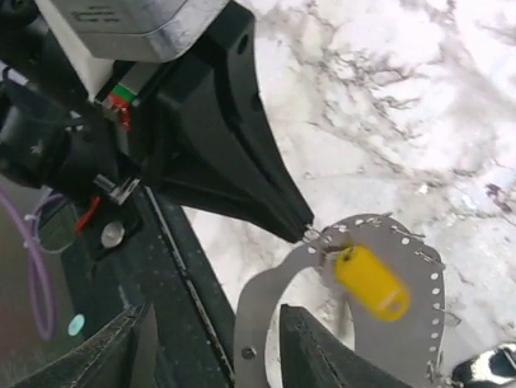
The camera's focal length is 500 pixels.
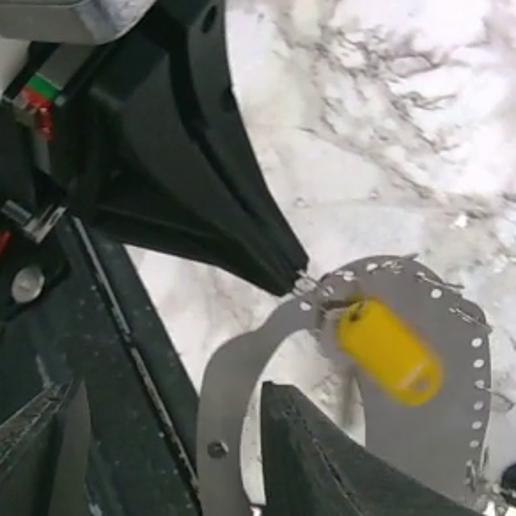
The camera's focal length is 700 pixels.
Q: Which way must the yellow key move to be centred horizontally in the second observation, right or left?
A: Left.
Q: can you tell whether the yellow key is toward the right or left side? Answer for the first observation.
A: Right.
